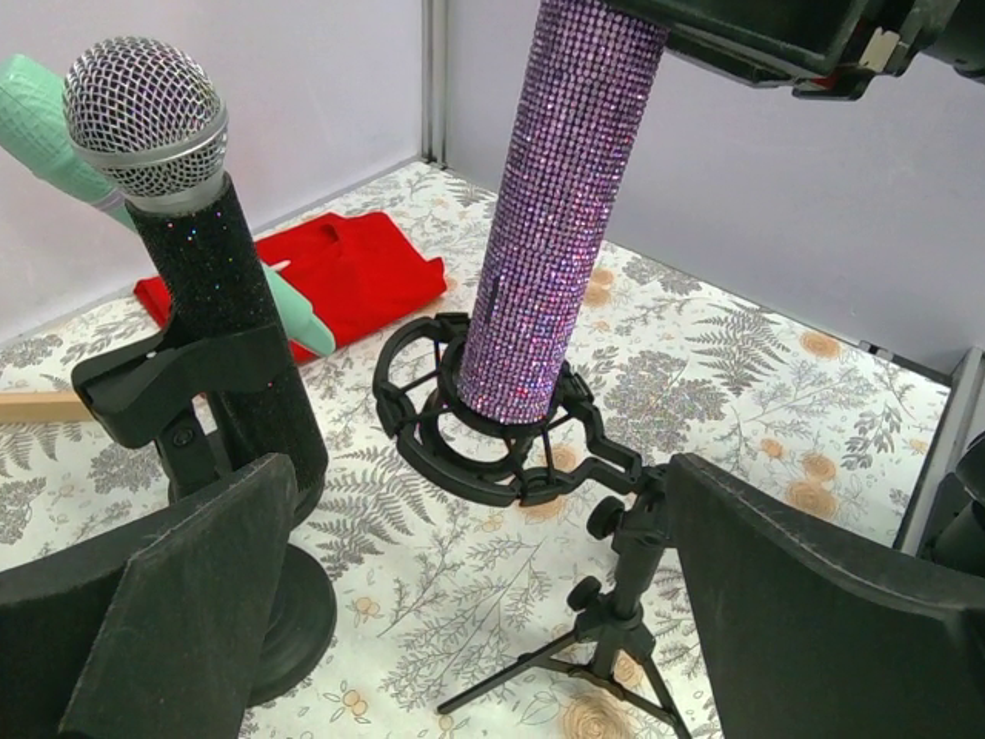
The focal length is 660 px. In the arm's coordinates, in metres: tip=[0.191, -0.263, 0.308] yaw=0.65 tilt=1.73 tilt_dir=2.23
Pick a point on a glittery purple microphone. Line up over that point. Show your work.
Glittery purple microphone: pixel (597, 50)
Where the gripper would land: below the picture
Gap right in the picture ≈ 0.027 m
Gap up in the picture ≈ 0.102 m
Picture right, in the arm's axes = (cos(yaw), sin(yaw)) = (cos(0.65), sin(0.65)) = (0.796, 0.605)
Picture up, in the arm's axes = (-sin(yaw), cos(yaw)) = (-0.605, 0.796)
Move = gap right × picture right + gap up × picture up = 0.027 × (0.796, 0.605) + 0.102 × (-0.605, 0.796) = (-0.040, 0.098) m
New position = tip + move = (0.191, -0.263) + (-0.040, 0.098) = (0.151, -0.165) m
Distance to move = √((-0.040)² + 0.098²) = 0.106 m
Already lined up (within 0.02 m)? 0.106 ≥ 0.02, so no
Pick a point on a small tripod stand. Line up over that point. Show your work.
Small tripod stand: pixel (611, 627)
Where the gripper would land: below the picture
Gap right in the picture ≈ 0.076 m
Gap up in the picture ≈ 0.074 m
Picture right, in the arm's axes = (cos(yaw), sin(yaw)) = (cos(0.65), sin(0.65)) = (0.796, 0.605)
Picture up, in the arm's axes = (-sin(yaw), cos(yaw)) = (-0.605, 0.796)
Move = gap right × picture right + gap up × picture up = 0.076 × (0.796, 0.605) + 0.074 × (-0.605, 0.796) = (0.016, 0.105) m
New position = tip + move = (0.191, -0.263) + (0.016, 0.105) = (0.207, -0.158) m
Distance to move = √(0.016² + 0.105²) = 0.106 m
Already lined up (within 0.02 m)? 0.106 ≥ 0.02, so no
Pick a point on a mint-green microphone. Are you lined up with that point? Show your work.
Mint-green microphone: pixel (17, 99)
Where the gripper would land: below the picture
Gap right in the picture ≈ -0.207 m
Gap up in the picture ≈ 0.196 m
Picture right, in the arm's axes = (cos(yaw), sin(yaw)) = (cos(0.65), sin(0.65)) = (0.796, 0.605)
Picture up, in the arm's axes = (-sin(yaw), cos(yaw)) = (-0.605, 0.796)
Move = gap right × picture right + gap up × picture up = -0.207 × (0.796, 0.605) + 0.196 × (-0.605, 0.796) = (-0.283, 0.031) m
New position = tip + move = (0.191, -0.263) + (-0.283, 0.031) = (-0.092, -0.232) m
Distance to move = √((-0.283)² + 0.031²) = 0.285 m
Lined up (within 0.02 m)? 0.285 ≥ 0.02, so no
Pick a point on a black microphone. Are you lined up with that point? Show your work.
Black microphone: pixel (143, 107)
Where the gripper would land: below the picture
Gap right in the picture ≈ -0.111 m
Gap up in the picture ≈ 0.113 m
Picture right, in the arm's axes = (cos(yaw), sin(yaw)) = (cos(0.65), sin(0.65)) = (0.796, 0.605)
Picture up, in the arm's axes = (-sin(yaw), cos(yaw)) = (-0.605, 0.796)
Move = gap right × picture right + gap up × picture up = -0.111 × (0.796, 0.605) + 0.113 × (-0.605, 0.796) = (-0.157, 0.023) m
New position = tip + move = (0.191, -0.263) + (-0.157, 0.023) = (0.034, -0.240) m
Distance to move = √((-0.157)² + 0.023²) = 0.159 m
Lined up (within 0.02 m)? 0.159 ≥ 0.02, so no
